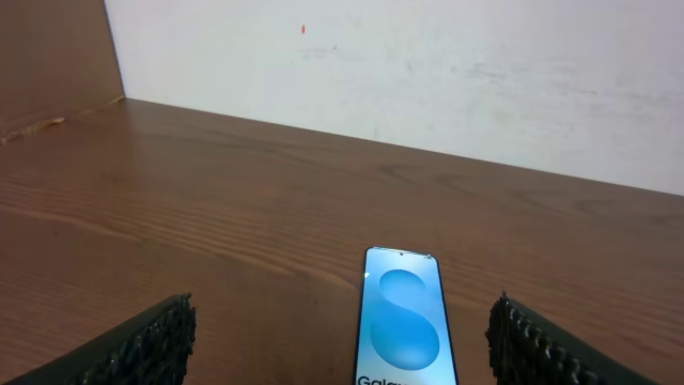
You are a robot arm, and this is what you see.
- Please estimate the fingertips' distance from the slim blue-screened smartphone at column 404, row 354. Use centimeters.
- It's 19.2 cm.
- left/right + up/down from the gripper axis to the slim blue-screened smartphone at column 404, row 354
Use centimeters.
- It's 4.6 cm right and 15.1 cm down in the gripper's frame.
